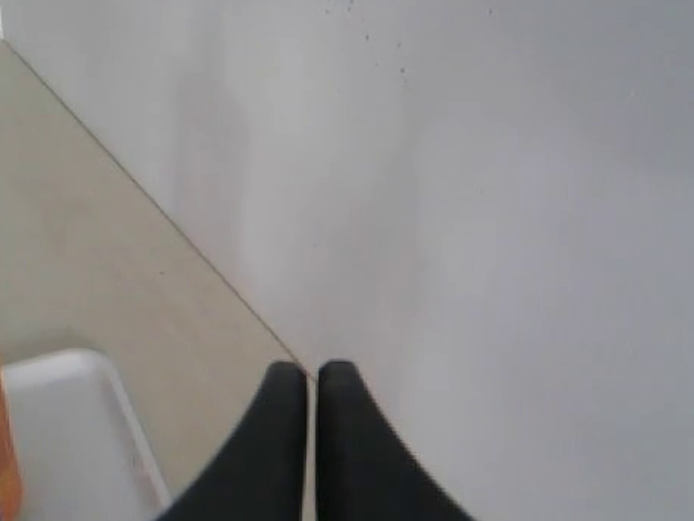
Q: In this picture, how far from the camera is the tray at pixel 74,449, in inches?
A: 19.5 inches
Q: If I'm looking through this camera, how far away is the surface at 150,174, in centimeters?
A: 69.6 centimeters
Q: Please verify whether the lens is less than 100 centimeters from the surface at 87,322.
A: Yes
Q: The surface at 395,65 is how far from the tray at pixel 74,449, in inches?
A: 12.8 inches
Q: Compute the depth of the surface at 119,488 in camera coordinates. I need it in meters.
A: 0.479 meters
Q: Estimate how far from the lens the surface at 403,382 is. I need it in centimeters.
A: 48.6 centimeters
